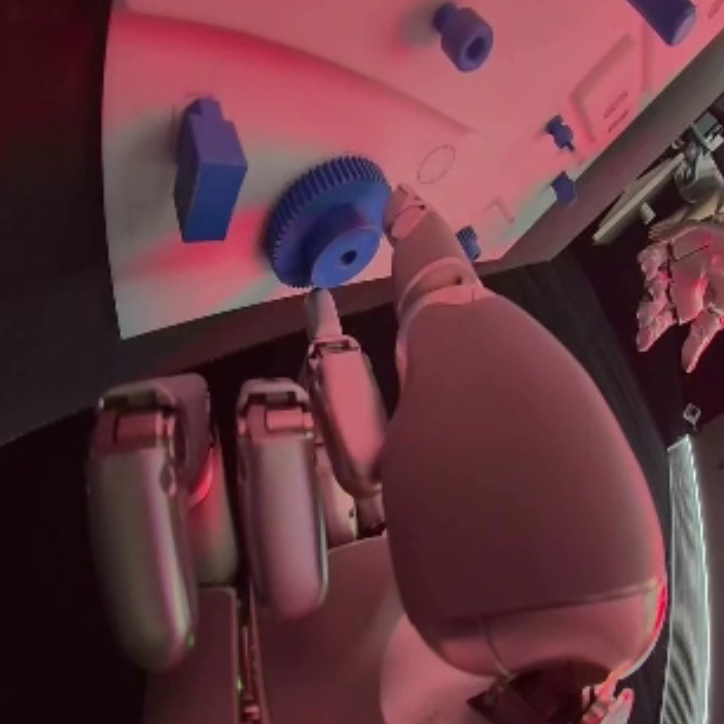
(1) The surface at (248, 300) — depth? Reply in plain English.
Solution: 164 millimetres.
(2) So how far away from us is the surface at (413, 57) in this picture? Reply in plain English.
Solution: About 78 millimetres from the camera.
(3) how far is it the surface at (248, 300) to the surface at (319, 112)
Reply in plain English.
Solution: Roughly 93 millimetres in a straight line.
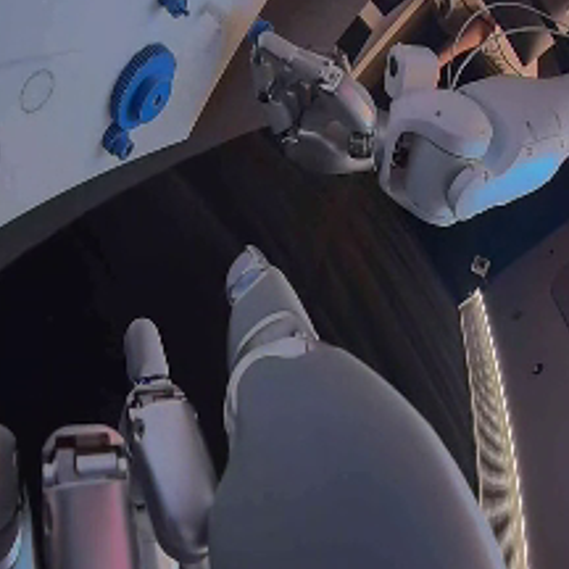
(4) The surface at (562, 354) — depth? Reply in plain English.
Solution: 1756 millimetres.
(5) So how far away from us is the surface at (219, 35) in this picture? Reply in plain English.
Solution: About 321 millimetres from the camera.
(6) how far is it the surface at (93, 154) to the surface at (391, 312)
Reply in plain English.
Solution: Roughly 1552 millimetres in a straight line.
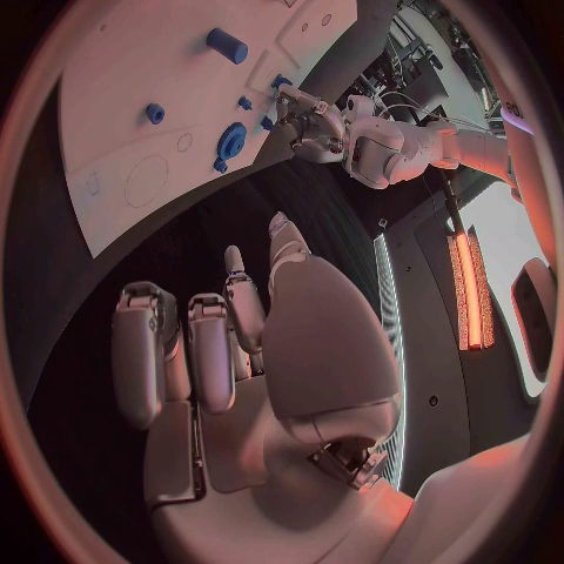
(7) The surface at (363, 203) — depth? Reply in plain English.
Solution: 2385 millimetres.
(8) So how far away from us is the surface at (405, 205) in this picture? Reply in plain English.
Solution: About 2268 millimetres from the camera.
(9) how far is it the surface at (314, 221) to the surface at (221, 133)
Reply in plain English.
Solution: Roughly 1167 millimetres in a straight line.
